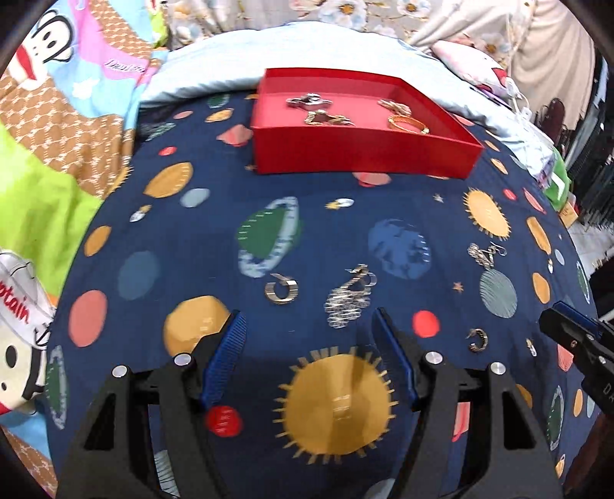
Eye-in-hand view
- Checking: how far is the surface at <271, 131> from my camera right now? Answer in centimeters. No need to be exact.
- 17 centimeters
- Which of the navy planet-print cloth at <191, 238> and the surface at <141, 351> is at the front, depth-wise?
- the surface at <141, 351>
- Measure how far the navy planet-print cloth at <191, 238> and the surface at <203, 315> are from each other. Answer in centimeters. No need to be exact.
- 6 centimeters
